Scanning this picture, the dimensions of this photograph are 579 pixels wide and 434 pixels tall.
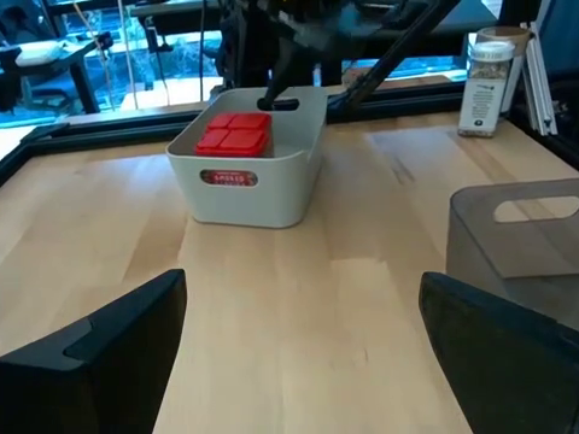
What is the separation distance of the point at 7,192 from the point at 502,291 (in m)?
0.568

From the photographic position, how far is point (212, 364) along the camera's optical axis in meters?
0.264

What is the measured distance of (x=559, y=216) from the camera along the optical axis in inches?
11.46

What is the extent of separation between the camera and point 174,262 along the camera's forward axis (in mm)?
355

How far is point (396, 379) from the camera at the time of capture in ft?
0.821

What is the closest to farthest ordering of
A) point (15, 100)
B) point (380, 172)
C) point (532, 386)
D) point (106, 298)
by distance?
point (532, 386) → point (106, 298) → point (380, 172) → point (15, 100)

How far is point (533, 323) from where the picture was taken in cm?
7.6

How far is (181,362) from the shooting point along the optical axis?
0.877ft

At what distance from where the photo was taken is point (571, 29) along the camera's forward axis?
2528 millimetres

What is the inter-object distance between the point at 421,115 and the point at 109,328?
0.595 meters

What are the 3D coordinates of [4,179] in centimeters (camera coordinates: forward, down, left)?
(51.9, -5.4, 40.4)

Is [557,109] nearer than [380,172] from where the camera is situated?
No

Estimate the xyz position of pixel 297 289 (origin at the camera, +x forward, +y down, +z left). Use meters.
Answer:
(0.318, 0.059, -0.006)

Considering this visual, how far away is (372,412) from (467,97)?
406 mm

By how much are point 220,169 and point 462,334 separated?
0.287m

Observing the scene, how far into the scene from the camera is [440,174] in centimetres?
44.8

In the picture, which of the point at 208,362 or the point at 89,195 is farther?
the point at 89,195

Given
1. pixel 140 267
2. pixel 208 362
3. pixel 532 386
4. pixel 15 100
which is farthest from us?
pixel 15 100

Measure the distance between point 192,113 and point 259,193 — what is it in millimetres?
324

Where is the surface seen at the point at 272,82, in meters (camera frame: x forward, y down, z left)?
(0.414, -0.142, 0.019)

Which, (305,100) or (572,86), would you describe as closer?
(305,100)

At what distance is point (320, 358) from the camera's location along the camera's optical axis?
0.264m

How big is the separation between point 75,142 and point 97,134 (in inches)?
1.40
